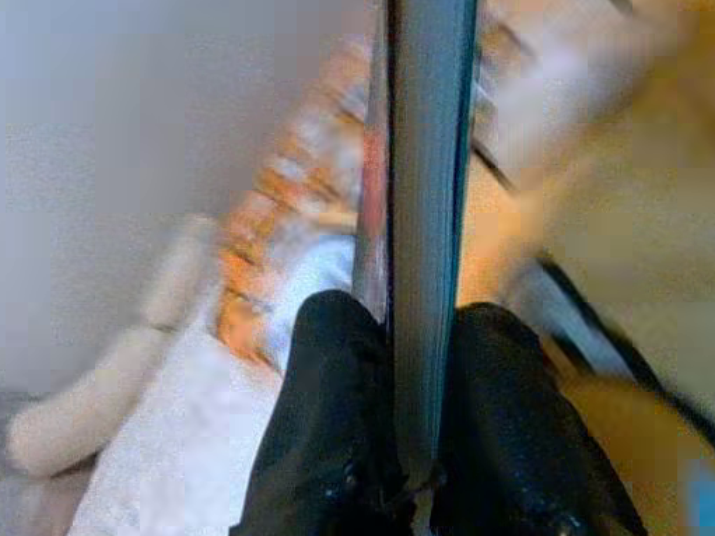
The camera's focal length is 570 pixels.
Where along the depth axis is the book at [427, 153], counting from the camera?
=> 6.3 cm
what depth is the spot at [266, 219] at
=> 88.3 cm
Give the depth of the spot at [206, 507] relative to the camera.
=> 55.1 cm
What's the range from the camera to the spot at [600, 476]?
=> 6.1 cm
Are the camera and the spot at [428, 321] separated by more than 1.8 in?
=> yes
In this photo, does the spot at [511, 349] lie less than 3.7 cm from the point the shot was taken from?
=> no
